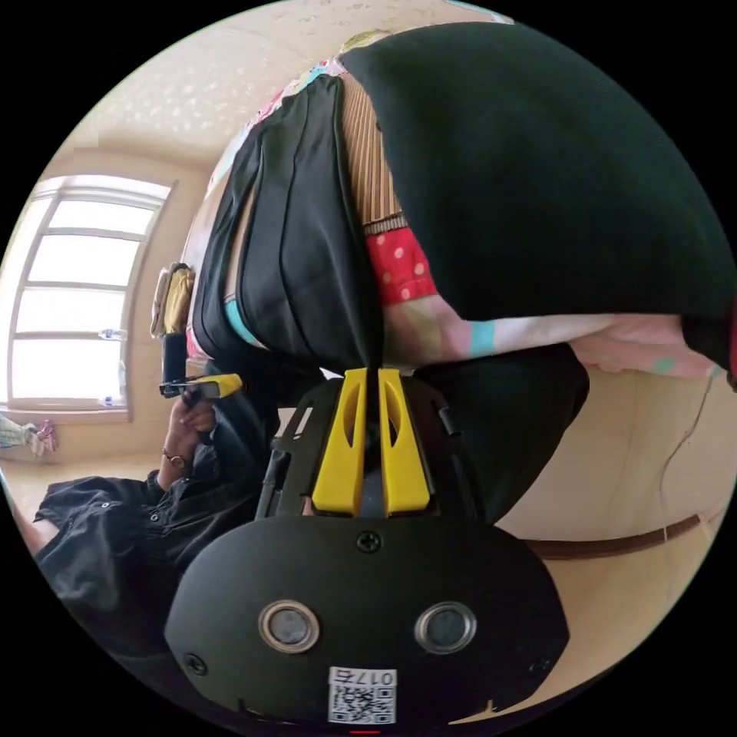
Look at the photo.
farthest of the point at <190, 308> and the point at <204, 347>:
the point at <190, 308>
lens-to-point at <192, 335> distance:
18.1 in
